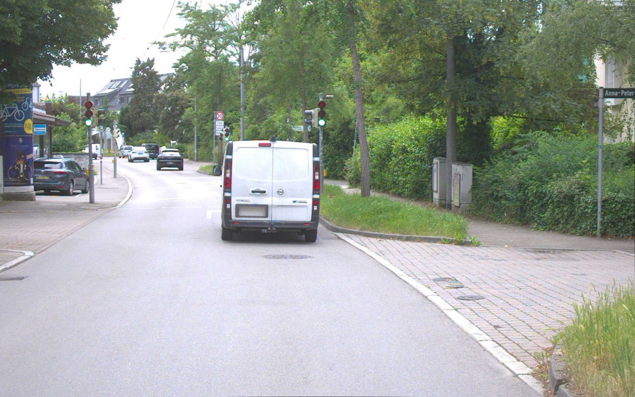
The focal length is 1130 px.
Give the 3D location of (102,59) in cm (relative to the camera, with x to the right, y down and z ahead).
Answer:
(-604, -380, 3218)

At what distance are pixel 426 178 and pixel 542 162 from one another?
11.9 metres

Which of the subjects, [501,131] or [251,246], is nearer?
[251,246]

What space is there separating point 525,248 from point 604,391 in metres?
14.3

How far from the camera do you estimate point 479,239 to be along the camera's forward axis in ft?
70.6

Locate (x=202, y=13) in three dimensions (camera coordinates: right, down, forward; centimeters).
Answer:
(-796, -1261, 7965)

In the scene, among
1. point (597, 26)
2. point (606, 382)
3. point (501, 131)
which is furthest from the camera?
point (501, 131)

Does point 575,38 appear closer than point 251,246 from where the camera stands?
No

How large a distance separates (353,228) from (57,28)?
12.5 meters

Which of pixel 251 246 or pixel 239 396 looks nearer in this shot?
pixel 239 396

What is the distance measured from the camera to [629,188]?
2292 centimetres

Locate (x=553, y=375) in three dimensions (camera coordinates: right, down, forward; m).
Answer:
(1.74, 1.31, 8.27)

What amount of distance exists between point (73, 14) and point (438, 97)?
422 inches

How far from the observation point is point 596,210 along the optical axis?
22.9m

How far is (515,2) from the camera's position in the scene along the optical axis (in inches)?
1153

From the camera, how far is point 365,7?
90.9 ft

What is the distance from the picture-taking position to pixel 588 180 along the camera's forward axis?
922 inches

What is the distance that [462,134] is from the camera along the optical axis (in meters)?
32.3

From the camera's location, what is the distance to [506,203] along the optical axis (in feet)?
93.0

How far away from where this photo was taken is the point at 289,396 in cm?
753

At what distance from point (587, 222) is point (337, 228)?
217 inches

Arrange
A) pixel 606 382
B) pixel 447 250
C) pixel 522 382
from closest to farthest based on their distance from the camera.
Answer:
pixel 606 382 → pixel 522 382 → pixel 447 250

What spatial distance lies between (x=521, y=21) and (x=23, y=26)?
12.9m
